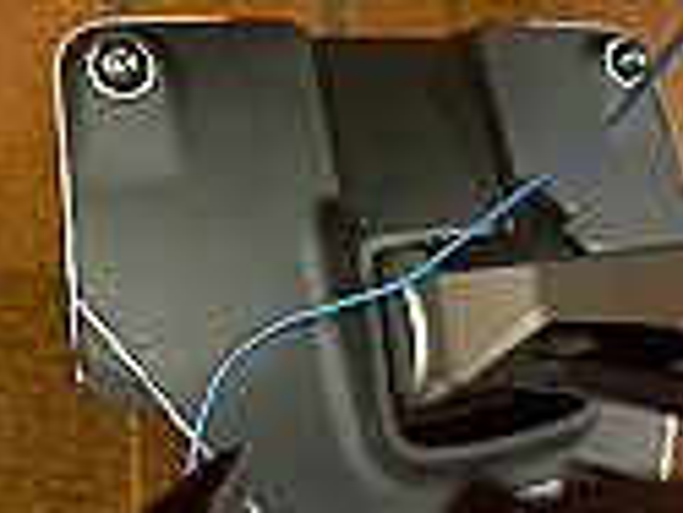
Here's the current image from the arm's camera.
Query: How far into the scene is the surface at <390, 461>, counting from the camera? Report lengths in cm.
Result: 39.2 cm
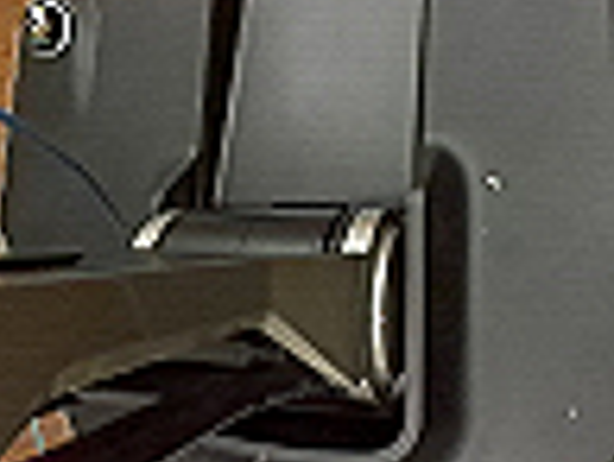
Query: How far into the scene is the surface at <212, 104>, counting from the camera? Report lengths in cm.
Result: 49.8 cm
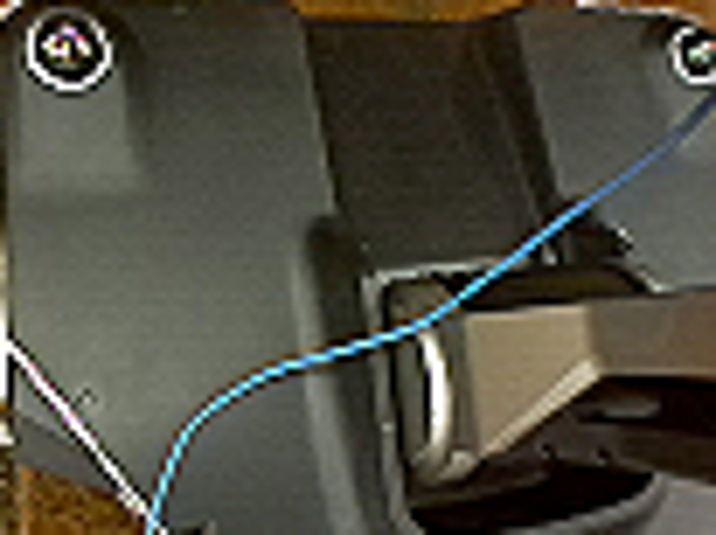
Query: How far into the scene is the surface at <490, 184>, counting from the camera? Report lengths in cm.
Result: 53.4 cm
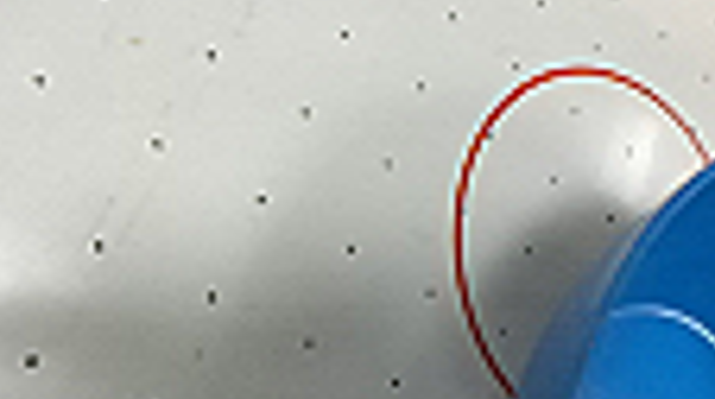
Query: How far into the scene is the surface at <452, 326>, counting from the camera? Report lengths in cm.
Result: 14.9 cm
